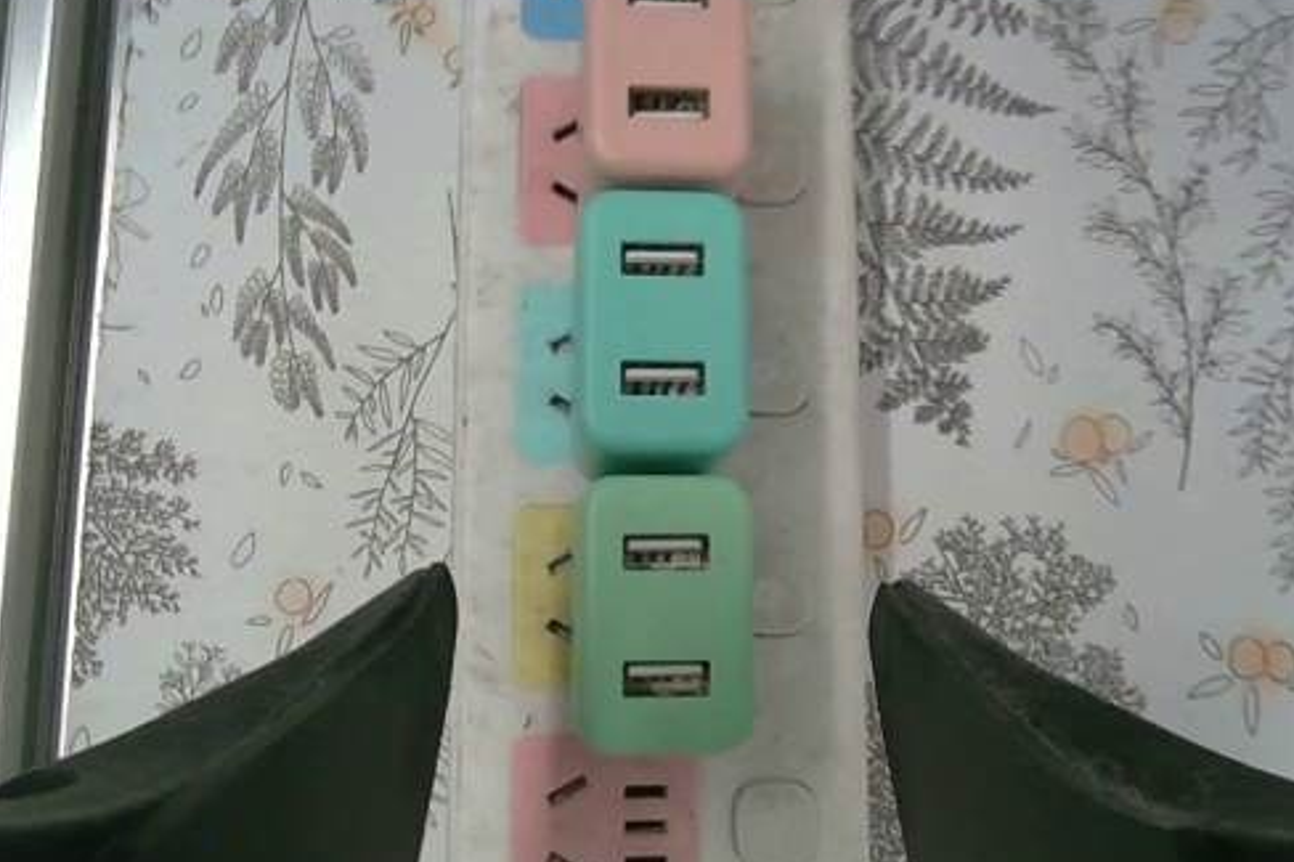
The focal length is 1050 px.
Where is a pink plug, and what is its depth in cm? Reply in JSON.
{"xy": [666, 51], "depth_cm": 15.8}
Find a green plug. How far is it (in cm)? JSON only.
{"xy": [664, 614], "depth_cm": 14.8}
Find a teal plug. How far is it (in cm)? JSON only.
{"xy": [664, 332], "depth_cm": 15.3}
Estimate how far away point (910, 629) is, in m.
0.123
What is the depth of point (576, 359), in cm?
15.6
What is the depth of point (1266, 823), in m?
0.062
